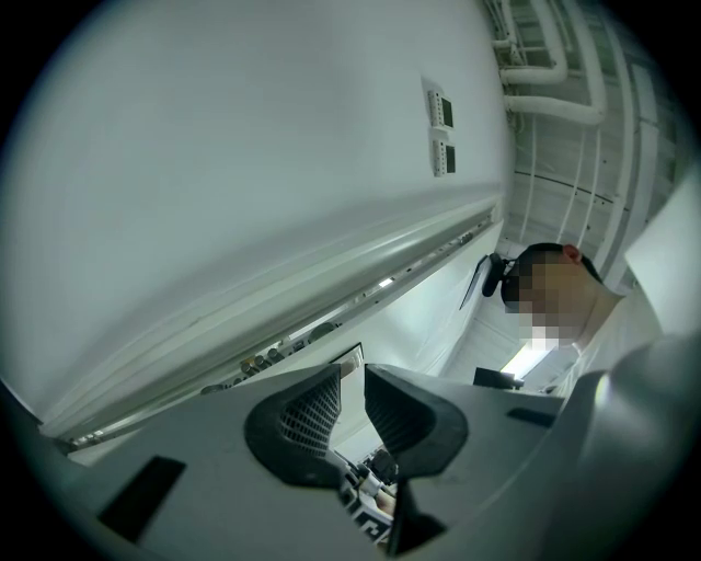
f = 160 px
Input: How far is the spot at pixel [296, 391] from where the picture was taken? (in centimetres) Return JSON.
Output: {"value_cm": 6.5}
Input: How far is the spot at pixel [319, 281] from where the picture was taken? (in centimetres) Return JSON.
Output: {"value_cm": 22.6}
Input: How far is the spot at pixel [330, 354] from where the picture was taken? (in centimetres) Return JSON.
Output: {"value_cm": 26.7}
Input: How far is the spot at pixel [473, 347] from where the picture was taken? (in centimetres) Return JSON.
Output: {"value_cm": 167.7}
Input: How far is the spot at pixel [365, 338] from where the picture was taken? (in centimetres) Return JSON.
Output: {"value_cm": 31.1}
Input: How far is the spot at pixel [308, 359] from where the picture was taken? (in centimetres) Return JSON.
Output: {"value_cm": 23.9}
